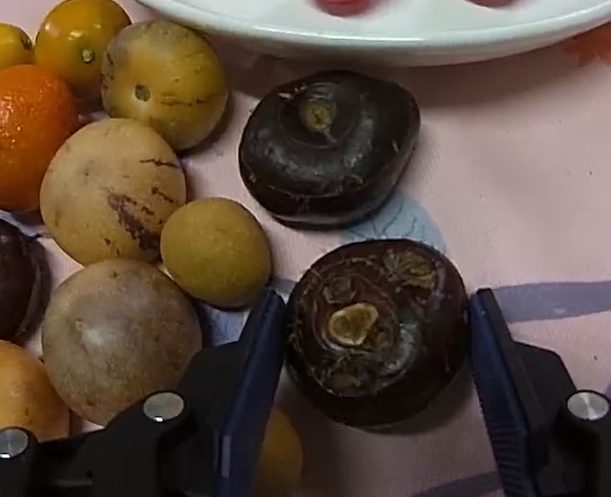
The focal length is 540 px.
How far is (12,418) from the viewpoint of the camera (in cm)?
10.8

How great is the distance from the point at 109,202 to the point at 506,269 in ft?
0.34

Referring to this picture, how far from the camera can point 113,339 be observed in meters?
0.11

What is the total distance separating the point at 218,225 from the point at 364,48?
5.7 cm

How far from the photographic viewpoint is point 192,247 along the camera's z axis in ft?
0.42

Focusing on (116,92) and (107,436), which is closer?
(107,436)

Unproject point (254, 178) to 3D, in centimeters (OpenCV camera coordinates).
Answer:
(-1.3, -1.8, 13.9)

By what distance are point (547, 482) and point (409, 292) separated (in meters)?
0.05

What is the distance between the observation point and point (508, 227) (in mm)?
139

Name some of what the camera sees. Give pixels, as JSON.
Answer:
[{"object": "dark water chestnut", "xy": [377, 329]}]

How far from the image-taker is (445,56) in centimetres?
13.4

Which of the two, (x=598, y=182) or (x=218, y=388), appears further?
(x=598, y=182)

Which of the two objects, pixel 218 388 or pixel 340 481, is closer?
pixel 218 388

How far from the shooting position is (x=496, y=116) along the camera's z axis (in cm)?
15.4

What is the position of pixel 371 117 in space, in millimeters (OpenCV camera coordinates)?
(17, -33, 134)

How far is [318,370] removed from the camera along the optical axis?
0.11 m

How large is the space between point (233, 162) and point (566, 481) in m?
0.13

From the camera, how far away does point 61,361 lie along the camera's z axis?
0.11 metres
